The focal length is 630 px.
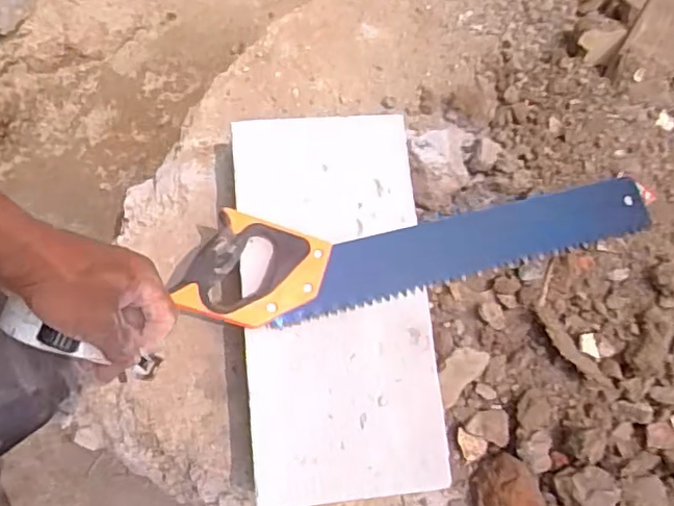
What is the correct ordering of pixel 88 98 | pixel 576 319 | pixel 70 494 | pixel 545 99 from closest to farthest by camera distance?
pixel 576 319 < pixel 545 99 < pixel 70 494 < pixel 88 98

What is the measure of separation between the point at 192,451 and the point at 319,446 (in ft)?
0.59

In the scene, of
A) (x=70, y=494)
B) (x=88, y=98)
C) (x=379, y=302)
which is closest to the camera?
(x=379, y=302)

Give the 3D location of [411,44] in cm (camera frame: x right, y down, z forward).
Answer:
(10.1, -28.3, 85.2)

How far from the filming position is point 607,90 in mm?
784

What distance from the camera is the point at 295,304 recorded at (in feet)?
2.09

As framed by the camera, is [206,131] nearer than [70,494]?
Yes

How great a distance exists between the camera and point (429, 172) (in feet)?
2.54

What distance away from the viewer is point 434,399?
64.0 cm

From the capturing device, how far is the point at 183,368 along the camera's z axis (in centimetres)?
72.7

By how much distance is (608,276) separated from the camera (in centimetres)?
72.4

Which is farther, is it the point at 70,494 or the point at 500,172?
the point at 70,494

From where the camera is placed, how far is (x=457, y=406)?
2.394 feet

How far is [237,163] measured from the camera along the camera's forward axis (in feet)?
2.26

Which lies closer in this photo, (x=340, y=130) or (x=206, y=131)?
(x=340, y=130)

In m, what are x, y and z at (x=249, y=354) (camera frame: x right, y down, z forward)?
(-0.090, 0.104, 0.646)

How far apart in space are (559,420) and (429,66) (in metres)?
0.48

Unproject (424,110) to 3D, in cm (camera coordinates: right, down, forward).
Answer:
(11.6, -18.7, 82.8)

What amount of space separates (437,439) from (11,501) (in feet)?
2.15

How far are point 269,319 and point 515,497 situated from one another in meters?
0.33

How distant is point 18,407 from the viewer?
0.48 m

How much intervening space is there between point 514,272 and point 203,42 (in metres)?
0.78

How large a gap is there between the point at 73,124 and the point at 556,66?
0.82m
